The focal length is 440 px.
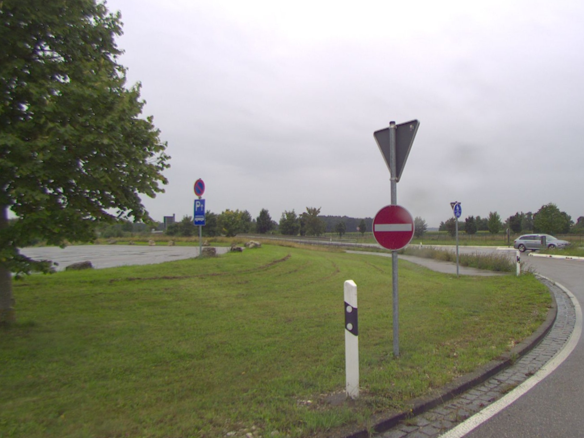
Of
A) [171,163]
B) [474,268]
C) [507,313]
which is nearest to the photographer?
[171,163]

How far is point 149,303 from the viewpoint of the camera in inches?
350

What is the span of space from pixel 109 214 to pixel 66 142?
5.83ft

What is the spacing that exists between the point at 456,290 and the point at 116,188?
953 centimetres

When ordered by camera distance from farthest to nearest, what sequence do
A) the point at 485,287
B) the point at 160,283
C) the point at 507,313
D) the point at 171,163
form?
the point at 485,287
the point at 160,283
the point at 507,313
the point at 171,163

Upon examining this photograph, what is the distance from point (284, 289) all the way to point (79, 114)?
21.7ft

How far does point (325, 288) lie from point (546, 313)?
550 centimetres

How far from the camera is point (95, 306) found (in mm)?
8293

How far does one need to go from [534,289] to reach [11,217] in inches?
501

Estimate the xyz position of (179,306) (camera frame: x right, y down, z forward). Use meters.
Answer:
(-2.16, 1.63, 8.78)

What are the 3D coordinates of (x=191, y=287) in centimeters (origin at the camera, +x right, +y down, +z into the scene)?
(-233, 156, 1062)

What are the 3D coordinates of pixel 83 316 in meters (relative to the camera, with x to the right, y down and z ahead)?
(-3.38, 1.54, 7.54)

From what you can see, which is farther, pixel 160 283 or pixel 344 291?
pixel 344 291

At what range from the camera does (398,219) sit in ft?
18.9

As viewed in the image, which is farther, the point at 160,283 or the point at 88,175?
the point at 160,283

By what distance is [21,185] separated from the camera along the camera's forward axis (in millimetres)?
5338

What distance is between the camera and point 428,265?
23.0m

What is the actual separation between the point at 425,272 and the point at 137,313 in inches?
596

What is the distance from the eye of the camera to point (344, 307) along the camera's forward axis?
9.38m

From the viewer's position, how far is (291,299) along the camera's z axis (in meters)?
10.1

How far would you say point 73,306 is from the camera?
8225mm

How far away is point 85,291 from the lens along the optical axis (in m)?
9.27

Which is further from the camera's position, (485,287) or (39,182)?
(485,287)
